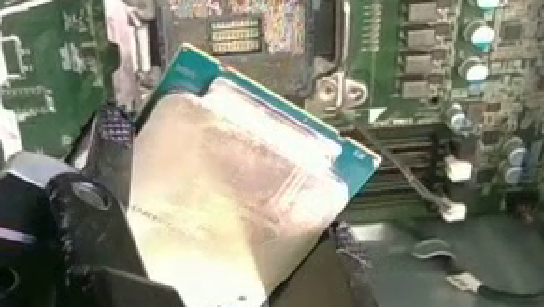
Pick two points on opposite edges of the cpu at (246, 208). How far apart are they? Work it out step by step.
Actual size ≈ 4.2 cm
Edge pixels: (134, 141), (312, 248)
Size in the image = √((312 - 134)² + (248 - 141)²) = 208 px
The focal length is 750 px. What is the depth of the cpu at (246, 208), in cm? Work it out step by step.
Distance = focal length · actual size / size in the image = 750 · 4.2 / 208 = 15.1 cm
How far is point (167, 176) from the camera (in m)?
0.141
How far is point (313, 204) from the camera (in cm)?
14.3
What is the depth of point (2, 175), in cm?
11.6
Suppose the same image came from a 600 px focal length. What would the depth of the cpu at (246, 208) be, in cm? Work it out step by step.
Distance = focal length · actual size / size in the image = 600 · 4.2 / 208 = 12.1 cm
